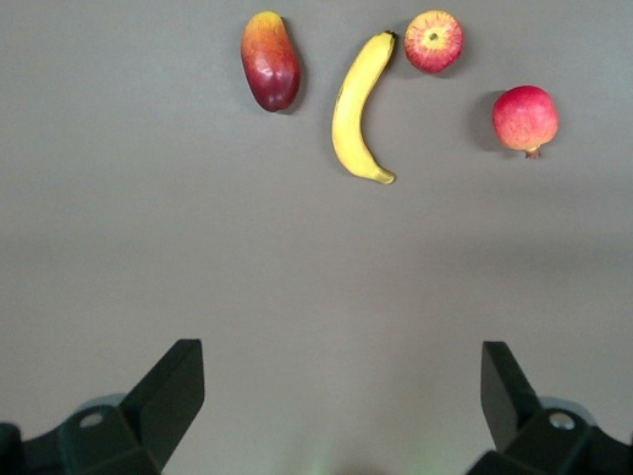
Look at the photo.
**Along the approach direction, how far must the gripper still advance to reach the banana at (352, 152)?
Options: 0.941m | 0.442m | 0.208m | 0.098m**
0.442m

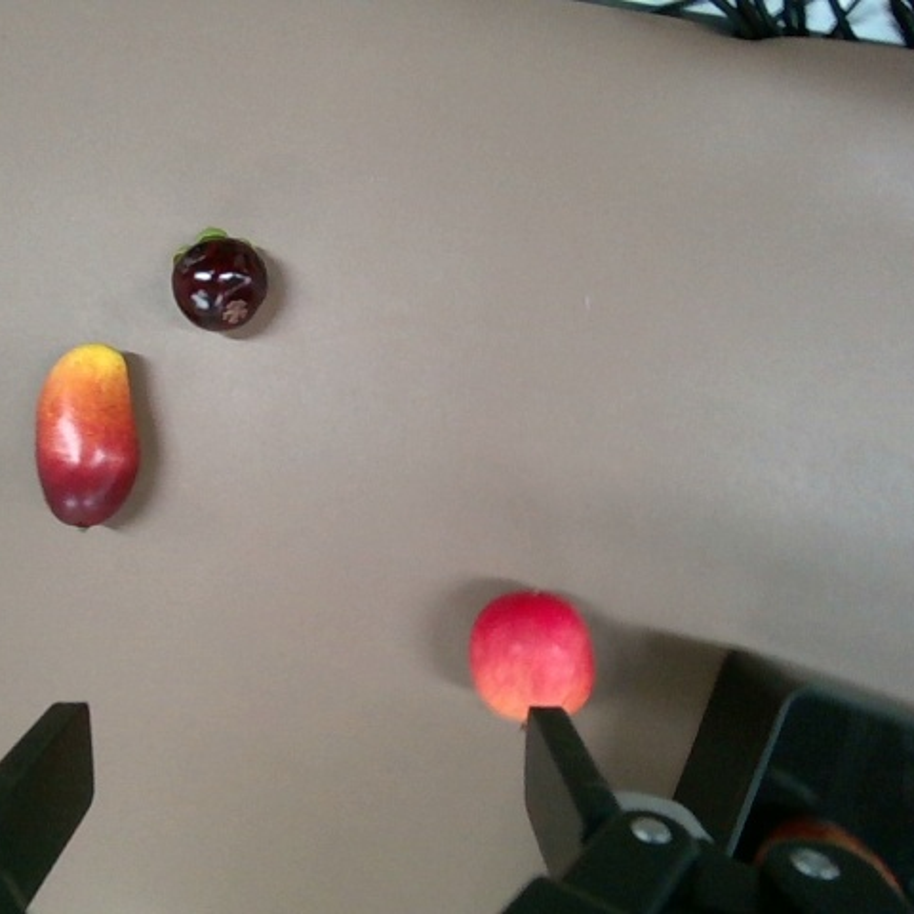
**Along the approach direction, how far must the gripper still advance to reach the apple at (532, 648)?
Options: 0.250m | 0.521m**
0.250m

